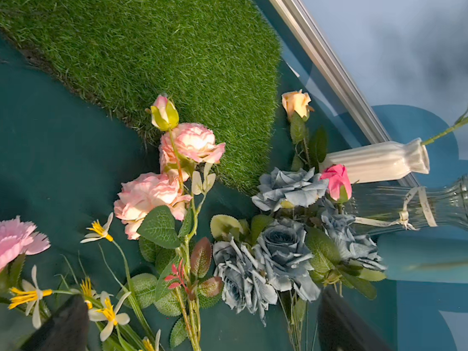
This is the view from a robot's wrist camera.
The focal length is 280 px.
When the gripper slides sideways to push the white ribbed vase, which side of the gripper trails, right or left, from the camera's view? Left
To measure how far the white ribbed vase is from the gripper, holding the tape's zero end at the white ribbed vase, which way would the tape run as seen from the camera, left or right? Left
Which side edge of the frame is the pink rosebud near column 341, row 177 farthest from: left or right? Left
